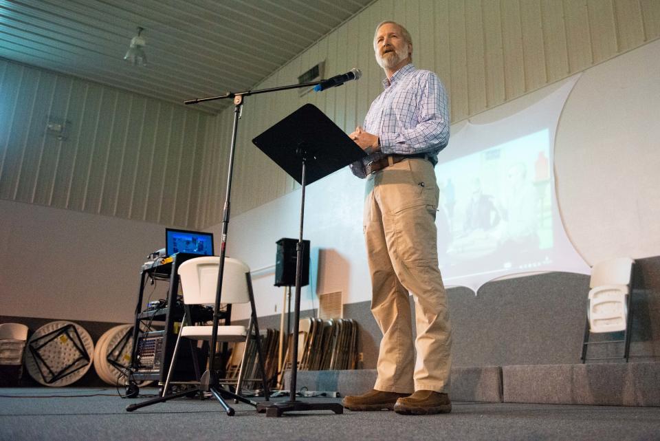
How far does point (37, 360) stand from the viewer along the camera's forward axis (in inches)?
259

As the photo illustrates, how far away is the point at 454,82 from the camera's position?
5.00 metres

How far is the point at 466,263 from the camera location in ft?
14.8

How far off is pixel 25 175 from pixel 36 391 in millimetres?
3733

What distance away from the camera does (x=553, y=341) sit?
3.78m

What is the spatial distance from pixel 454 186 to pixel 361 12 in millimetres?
2839

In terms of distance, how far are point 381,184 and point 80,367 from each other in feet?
19.6

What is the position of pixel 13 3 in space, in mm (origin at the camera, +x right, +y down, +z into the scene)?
(-3672, -2520, 6441)

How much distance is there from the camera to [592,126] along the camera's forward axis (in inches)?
154

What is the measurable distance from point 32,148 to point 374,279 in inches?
268

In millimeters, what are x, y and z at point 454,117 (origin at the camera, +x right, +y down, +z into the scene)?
(1108, -909, 4930)

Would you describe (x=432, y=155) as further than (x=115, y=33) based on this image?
No

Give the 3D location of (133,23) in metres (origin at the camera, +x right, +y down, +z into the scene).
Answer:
(-2.40, -2.40, 6.77)

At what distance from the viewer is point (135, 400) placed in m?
3.13

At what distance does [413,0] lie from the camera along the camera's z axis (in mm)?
5758

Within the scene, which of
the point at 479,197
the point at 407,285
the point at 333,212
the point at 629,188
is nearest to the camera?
the point at 407,285

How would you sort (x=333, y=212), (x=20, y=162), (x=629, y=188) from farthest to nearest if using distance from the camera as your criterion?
(x=20, y=162), (x=333, y=212), (x=629, y=188)

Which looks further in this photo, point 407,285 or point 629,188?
point 629,188

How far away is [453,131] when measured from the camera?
193 inches

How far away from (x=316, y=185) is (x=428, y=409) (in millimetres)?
4790

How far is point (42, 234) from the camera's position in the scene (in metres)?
7.38

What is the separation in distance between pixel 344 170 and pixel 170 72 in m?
3.42

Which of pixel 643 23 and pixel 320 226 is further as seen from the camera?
pixel 320 226
